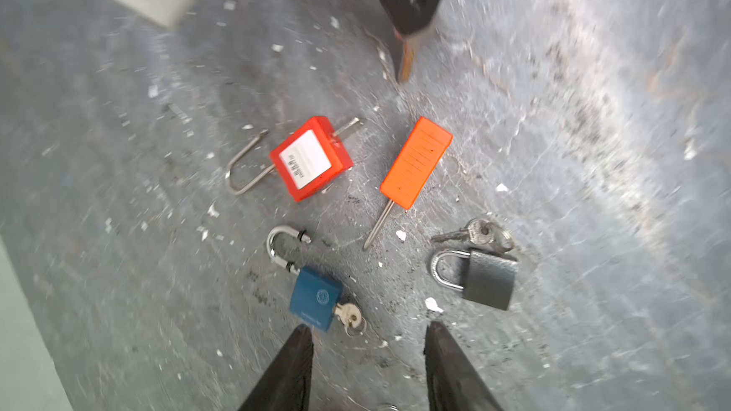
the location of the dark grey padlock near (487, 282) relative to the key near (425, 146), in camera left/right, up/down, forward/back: 44 mm right, 76 mm down and 27 mm forward
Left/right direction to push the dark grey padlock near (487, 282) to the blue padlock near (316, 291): left.
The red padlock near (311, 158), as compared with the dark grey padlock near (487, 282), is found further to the left in the image.
